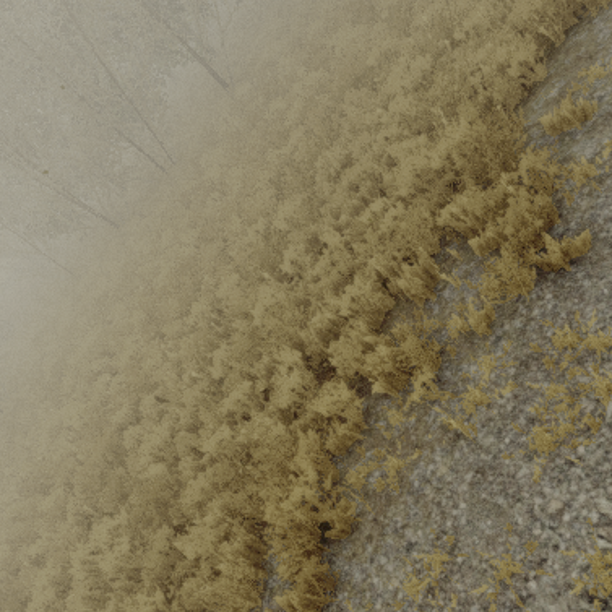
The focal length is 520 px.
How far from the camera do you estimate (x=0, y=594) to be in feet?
29.1

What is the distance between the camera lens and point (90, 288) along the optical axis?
18.1 metres

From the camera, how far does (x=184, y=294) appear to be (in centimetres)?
1143

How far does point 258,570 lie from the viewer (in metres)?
4.96

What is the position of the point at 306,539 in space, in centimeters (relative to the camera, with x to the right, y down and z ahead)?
(0, 213, 452)

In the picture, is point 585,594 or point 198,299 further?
point 198,299

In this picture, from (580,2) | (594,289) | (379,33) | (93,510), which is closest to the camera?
(594,289)

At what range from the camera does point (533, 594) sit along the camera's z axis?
3195 mm

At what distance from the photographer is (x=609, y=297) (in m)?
4.15

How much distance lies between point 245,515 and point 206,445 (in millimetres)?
1243

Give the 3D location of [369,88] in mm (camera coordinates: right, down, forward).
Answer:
(1214, -4056, 10324)

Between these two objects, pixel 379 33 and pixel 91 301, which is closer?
pixel 379 33

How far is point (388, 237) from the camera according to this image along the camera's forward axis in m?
6.85

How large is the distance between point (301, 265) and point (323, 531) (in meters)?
4.44

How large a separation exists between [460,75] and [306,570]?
6.53 m

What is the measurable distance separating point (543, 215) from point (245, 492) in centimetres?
440

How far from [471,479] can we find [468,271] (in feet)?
7.71

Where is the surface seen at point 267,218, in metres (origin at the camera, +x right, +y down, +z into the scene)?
(-0.73, -1.62, 10.14)

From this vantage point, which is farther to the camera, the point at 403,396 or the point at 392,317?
the point at 392,317

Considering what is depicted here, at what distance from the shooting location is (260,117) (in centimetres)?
1447

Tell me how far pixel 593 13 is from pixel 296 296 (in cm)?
514

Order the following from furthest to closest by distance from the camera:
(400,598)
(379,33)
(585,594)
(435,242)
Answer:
(379,33) → (435,242) → (400,598) → (585,594)

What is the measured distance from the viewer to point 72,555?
282 inches
